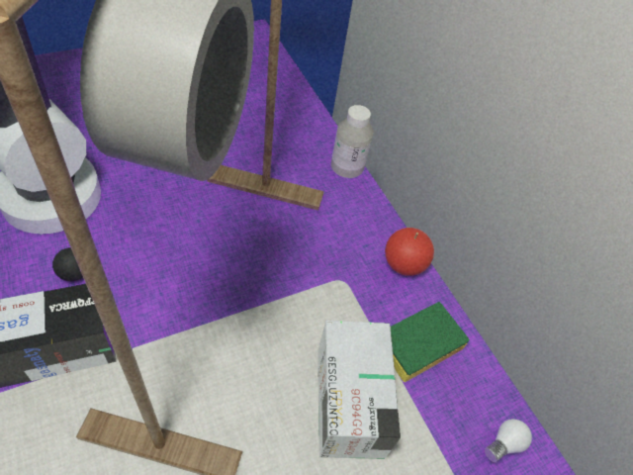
For this image, determine the depth of the sponge at (425,340). Answer in mm.
Answer: The sponge at (425,340) sits 622mm from the camera.
Checking: how far is the point at (1,380) from my camera right now? Answer in mm.
Answer: Along the camera's viewing axis, the point at (1,380) is 551mm out.
How far is the point at (161,1) from me, looking through this camera? Answer in mm.
Answer: The camera is separated from the point at (161,1) by 229mm.
Is the bottle at (352,142) farther from the camera than the ball at (66,265), or is it the other way around?
Answer: Between the bottle at (352,142) and the ball at (66,265), the greater distance from the camera belongs to the bottle.
Figure out the depth difference between the point at (407,82) and the closer point at (409,437)
Answer in mm.
Answer: Relative to the camera, the point at (407,82) is deeper than the point at (409,437) by 412mm.
What depth would a depth sensor at the camera report for the point at (237,19)? Answer in mm.
Answer: The camera sees the point at (237,19) at a depth of 281mm.
